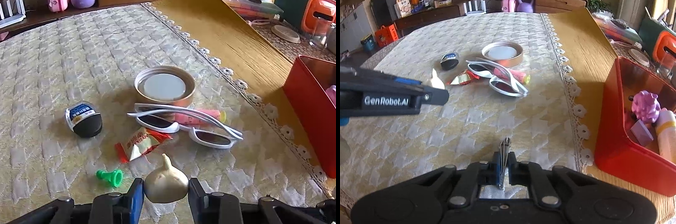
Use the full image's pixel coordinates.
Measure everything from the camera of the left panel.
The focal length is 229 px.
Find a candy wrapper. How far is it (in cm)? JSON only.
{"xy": [139, 145], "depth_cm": 23.2}
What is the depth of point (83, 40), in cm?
40.9
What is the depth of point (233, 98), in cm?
31.5
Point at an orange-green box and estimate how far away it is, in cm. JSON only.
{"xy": [317, 8], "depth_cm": 46.7}
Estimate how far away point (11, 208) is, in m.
0.185
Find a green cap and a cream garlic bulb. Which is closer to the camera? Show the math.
Green cap: pixel (110, 177), depth: about 21.2 cm
Cream garlic bulb: pixel (166, 185), depth: about 14.0 cm
Depths: 14.0 < 21.2
Closer to the camera: cream garlic bulb
